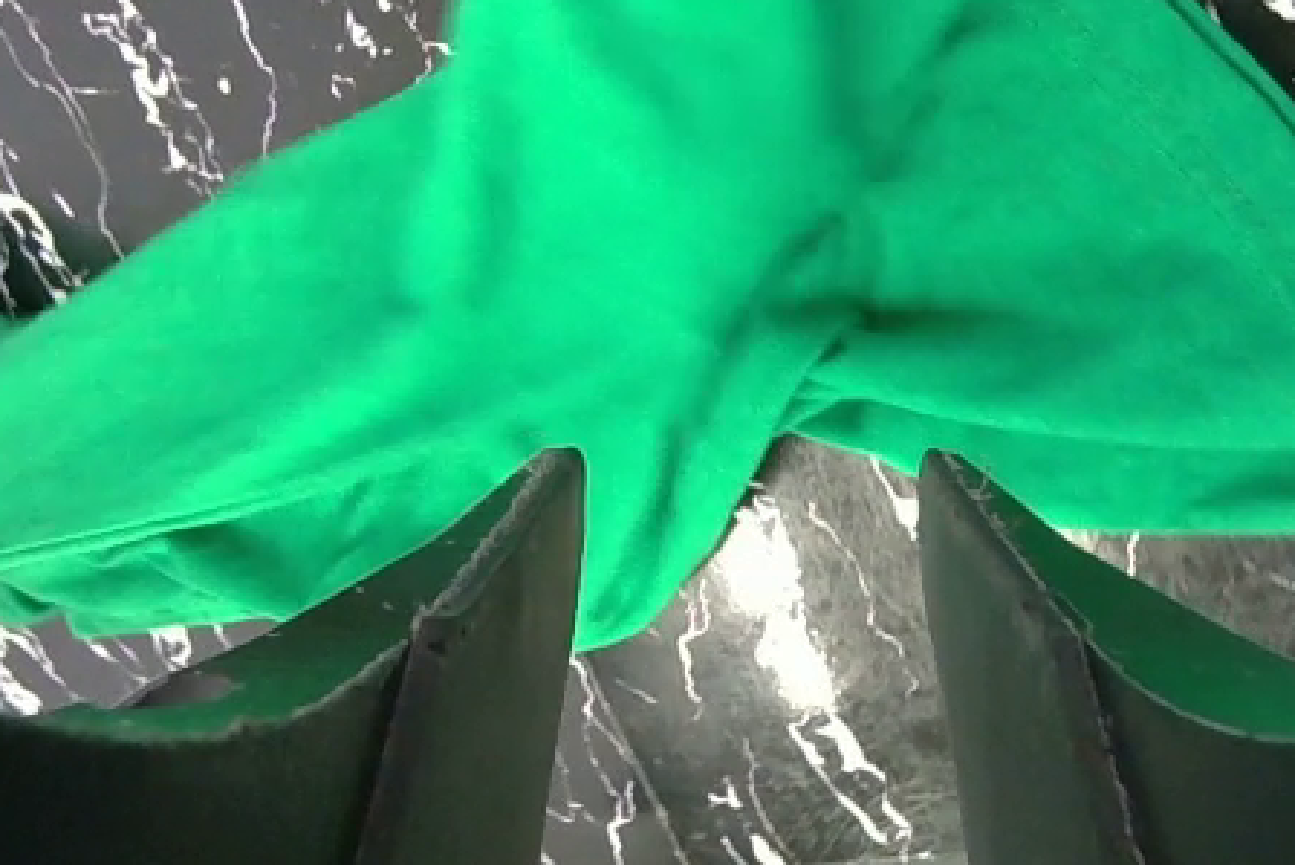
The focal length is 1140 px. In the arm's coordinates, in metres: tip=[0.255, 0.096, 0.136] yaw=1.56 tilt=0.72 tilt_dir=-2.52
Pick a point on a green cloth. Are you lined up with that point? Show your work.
Green cloth: pixel (776, 146)
Spot straight below the gripper: (998, 272)
Gap right in the picture ≈ -0.048 m
Gap up in the picture ≈ 0.026 m
Picture right, in the arm's axes = (cos(yaw), sin(yaw)) = (cos(1.56), sin(1.56)) = (0.011, 1.000)
Picture up, in the arm's axes = (-sin(yaw), cos(yaw)) = (-1.000, 0.011)
Move = gap right × picture right + gap up × picture up = -0.048 × (0.011, 1.000) + 0.026 × (-1.000, 0.011) = (-0.027, -0.048) m
New position = tip + move = (0.255, 0.096) + (-0.027, -0.048) = (0.228, 0.048) m
Distance to move = √((-0.027)² + (-0.048)²) = 0.055 m
Lined up (within 0.02 m)? 0.055 ≥ 0.02, so no
